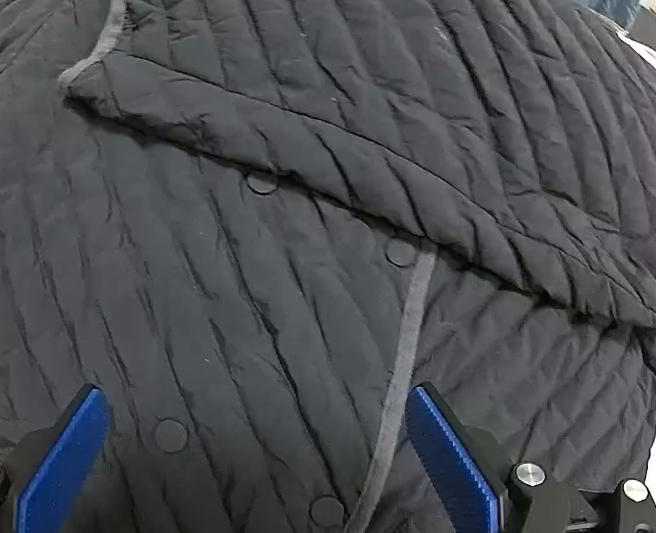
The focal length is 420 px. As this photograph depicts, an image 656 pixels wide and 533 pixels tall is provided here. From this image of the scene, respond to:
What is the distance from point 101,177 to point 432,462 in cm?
19.8

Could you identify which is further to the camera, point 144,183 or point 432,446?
point 144,183

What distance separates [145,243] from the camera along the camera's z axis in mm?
188

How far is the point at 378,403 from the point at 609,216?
0.601ft

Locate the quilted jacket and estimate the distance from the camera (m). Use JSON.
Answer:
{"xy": [188, 307], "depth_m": 0.183}

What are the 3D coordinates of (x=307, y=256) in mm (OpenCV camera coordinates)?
(-10, -5, 202)

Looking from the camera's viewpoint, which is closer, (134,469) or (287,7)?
(134,469)

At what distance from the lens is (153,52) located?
198 millimetres

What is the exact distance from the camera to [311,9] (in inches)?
7.94

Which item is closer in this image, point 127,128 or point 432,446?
point 432,446

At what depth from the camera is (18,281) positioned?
17.0 cm

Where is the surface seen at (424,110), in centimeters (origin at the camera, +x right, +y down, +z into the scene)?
(5.2, -8.0, 20.5)

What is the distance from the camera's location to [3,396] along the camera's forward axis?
155 mm

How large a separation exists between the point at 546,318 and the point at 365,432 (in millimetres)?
122

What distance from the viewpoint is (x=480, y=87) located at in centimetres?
20.6

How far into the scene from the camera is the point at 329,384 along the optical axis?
0.186 m

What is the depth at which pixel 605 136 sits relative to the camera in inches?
8.27

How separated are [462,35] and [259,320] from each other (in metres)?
0.187
